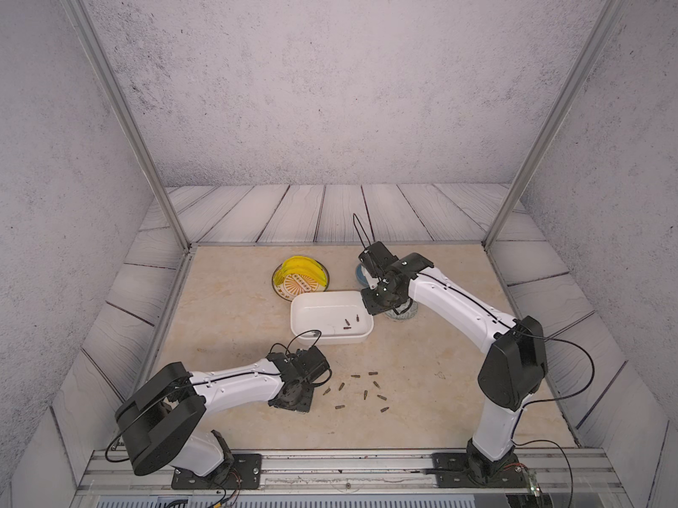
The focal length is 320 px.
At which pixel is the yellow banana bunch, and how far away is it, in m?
(296, 264), 1.093 m
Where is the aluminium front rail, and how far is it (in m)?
(571, 474), 0.715 m
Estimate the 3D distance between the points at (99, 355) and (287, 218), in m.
0.704
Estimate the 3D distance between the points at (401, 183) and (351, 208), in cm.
19.1
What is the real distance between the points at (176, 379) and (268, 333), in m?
0.532
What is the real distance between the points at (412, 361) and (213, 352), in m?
0.583
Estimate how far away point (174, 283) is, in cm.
117.7
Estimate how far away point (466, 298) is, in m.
0.545
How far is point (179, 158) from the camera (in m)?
1.003
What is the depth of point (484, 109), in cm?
89.3
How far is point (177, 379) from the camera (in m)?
0.466
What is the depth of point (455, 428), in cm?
81.1
